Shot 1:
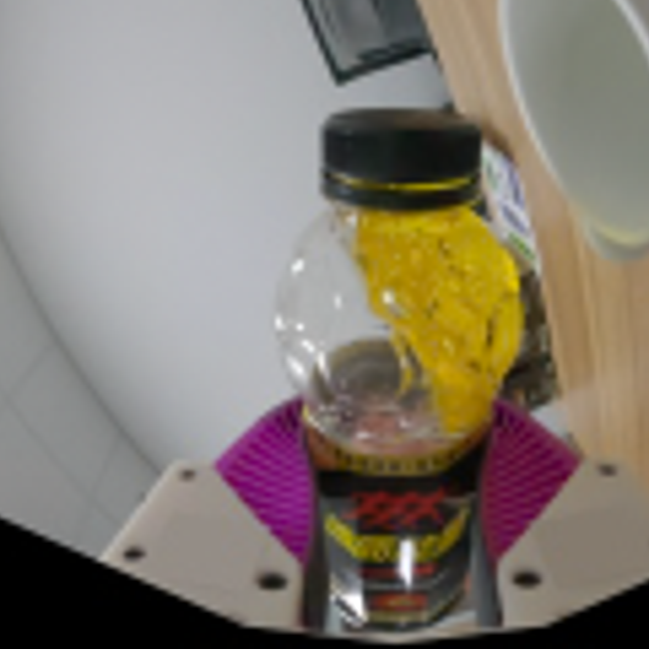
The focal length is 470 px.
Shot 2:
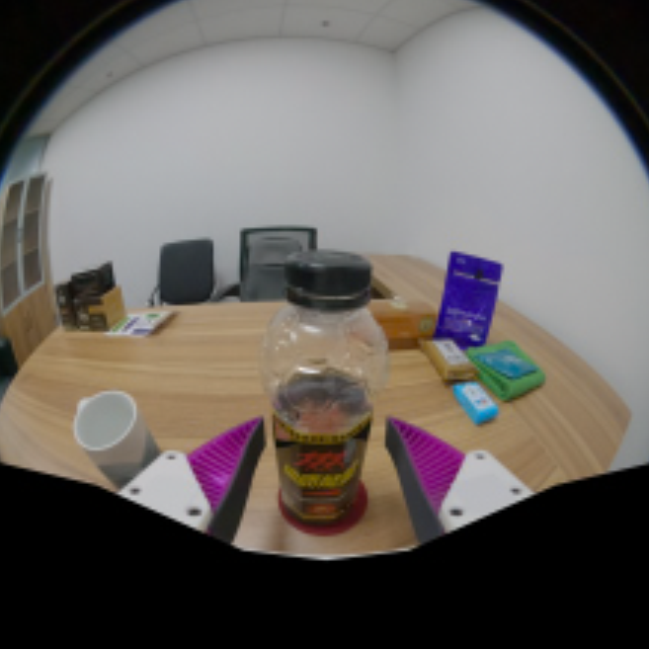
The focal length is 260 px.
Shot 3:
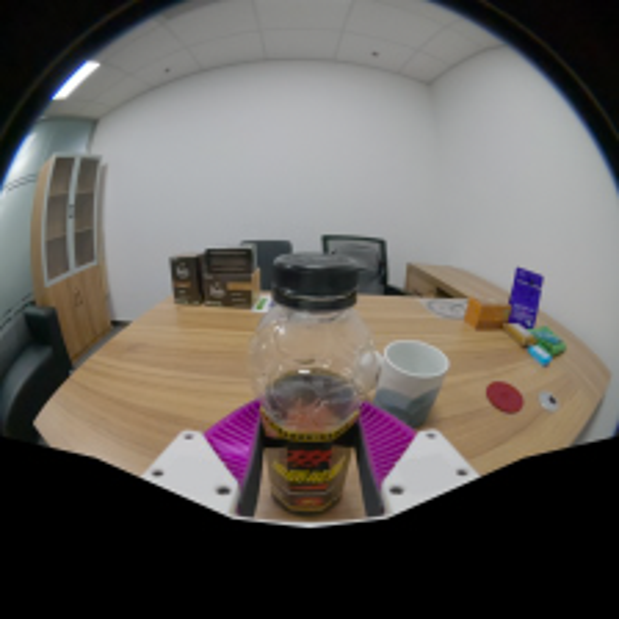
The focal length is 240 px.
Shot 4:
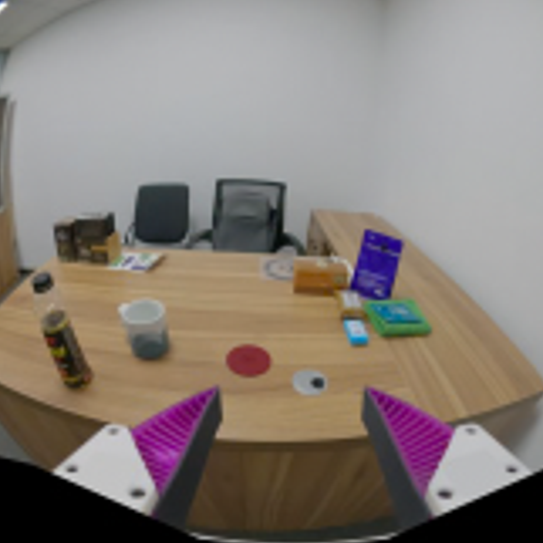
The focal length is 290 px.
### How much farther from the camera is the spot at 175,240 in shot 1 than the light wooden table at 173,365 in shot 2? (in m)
1.43

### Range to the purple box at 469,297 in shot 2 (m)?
0.48

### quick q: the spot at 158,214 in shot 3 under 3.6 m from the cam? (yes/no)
Yes.

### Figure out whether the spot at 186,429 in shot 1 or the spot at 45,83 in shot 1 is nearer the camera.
spot at 45,83 in shot 1

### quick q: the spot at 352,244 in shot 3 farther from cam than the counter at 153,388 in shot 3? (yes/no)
Yes.

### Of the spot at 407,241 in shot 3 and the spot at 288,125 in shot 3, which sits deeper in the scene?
spot at 407,241 in shot 3

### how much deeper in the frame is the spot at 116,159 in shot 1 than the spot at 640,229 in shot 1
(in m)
1.58

